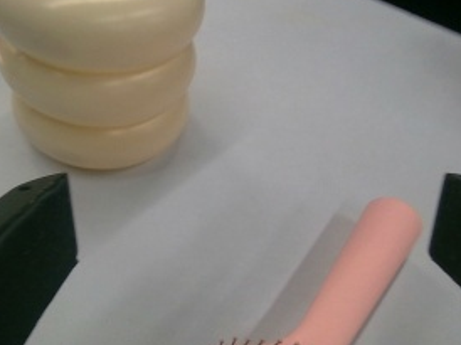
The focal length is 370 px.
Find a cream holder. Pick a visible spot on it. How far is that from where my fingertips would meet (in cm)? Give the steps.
Where the fingertips would meet: pixel (246, 186), depth ≈ 11.2 cm
Cream holder: pixel (96, 56), depth ≈ 15.3 cm
Ahead = object depth − fingertip depth = 15.3 − 11.2 = 4.1 cm
Right of the fingertips ≈ -5.9 cm
Down from the fingertips ≈ -5.4 cm
Total distance = √(ahead² + right² + down²) = √(4.1² + (-5.9)² + (-5.4)²) = 9.0 cm
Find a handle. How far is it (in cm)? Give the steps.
Location: (386, 233)
Edges: (335, 264), (382, 294)
Apparent span = √((382 − 335)² + (294 − 264)²) = 56 px
Physical span ≈ 2.6 cm
Depth = focal length × physical span ÷ apparent span = 370 × 2.6 ÷ 56 = 17.2 cm
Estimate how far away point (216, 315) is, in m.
0.173
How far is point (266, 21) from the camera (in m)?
0.370
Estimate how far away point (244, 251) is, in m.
0.198
